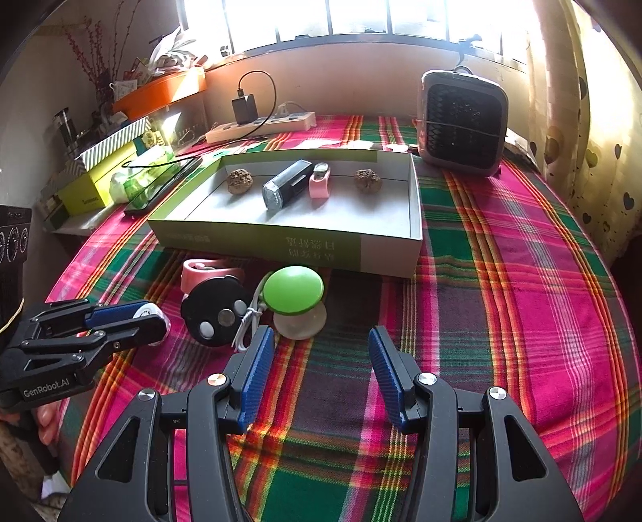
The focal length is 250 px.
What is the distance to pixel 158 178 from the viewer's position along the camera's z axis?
1.178 feet

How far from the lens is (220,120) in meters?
0.600

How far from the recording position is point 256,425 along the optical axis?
0.110m

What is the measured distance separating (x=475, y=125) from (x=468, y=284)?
0.202m

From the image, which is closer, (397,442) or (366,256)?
(397,442)

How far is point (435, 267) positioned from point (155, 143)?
720 millimetres

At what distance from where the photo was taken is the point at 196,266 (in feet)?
0.500

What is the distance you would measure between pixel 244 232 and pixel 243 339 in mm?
77

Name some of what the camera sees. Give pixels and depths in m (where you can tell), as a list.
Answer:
- power strip (289, 123): 0.428 m
- black round disc (217, 313): 0.134 m
- shallow green-sided box (257, 241): 0.176 m
- small heater (462, 121): 0.217 m
- white cable (249, 321)

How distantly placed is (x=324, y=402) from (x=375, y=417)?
28 mm

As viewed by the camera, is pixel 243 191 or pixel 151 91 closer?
pixel 243 191

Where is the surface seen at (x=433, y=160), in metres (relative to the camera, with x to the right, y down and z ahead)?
(0.147, -0.140, 0.272)

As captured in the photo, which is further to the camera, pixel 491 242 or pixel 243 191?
pixel 243 191

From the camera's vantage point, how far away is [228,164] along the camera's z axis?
296 millimetres

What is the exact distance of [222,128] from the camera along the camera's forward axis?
0.483 metres

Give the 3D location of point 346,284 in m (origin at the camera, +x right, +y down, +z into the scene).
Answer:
(0.019, 0.010, 0.170)

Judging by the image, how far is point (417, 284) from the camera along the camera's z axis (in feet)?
0.532

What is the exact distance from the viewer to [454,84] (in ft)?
0.627
